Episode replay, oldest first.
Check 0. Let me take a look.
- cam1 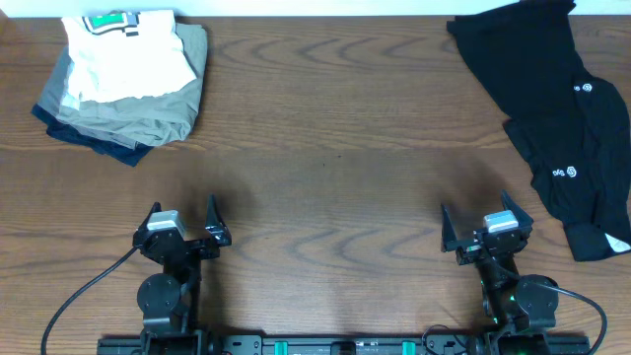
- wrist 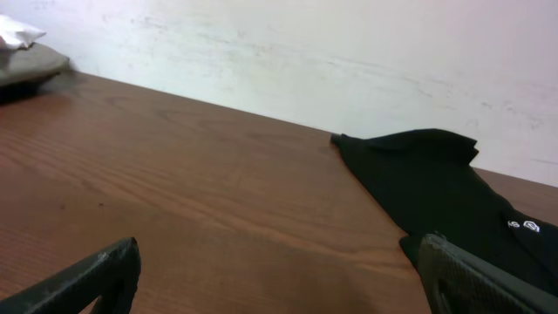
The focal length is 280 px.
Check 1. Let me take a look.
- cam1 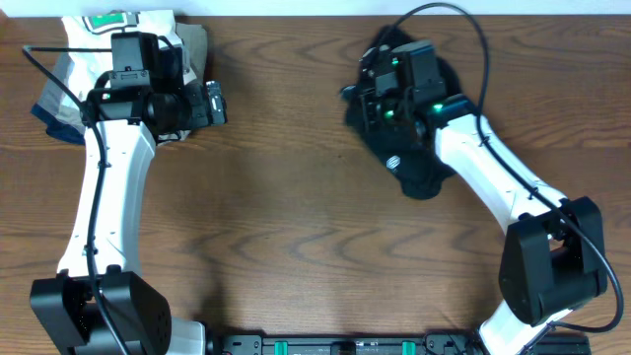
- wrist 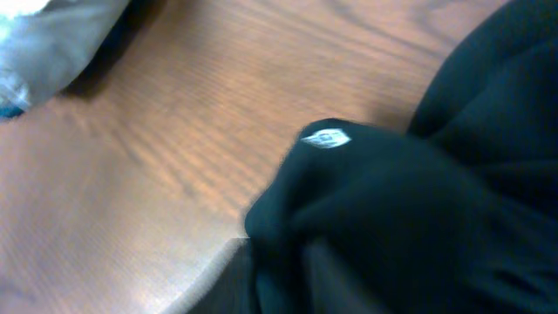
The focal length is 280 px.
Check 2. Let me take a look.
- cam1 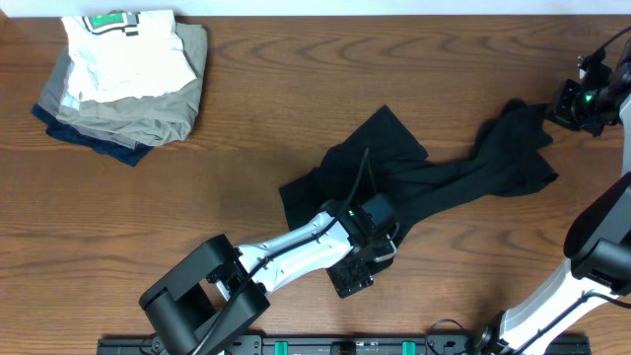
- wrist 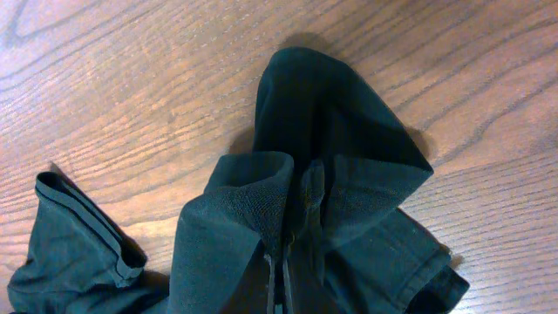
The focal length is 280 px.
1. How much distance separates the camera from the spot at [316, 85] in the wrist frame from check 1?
26.4cm
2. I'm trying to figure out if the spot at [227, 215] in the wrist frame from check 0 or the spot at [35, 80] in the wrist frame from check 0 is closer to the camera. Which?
The spot at [227, 215] in the wrist frame from check 0
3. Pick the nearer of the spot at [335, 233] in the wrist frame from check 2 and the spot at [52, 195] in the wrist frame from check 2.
The spot at [335, 233] in the wrist frame from check 2
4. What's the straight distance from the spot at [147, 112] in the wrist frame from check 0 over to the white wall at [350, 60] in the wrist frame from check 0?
40.7cm
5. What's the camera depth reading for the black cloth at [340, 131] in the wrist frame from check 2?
19.0cm
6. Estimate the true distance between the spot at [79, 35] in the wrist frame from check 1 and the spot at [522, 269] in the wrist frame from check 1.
43.0cm
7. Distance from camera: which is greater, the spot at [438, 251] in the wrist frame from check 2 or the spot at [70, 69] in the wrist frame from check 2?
The spot at [70, 69] in the wrist frame from check 2
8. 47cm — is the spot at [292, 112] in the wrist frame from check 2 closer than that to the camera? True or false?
True
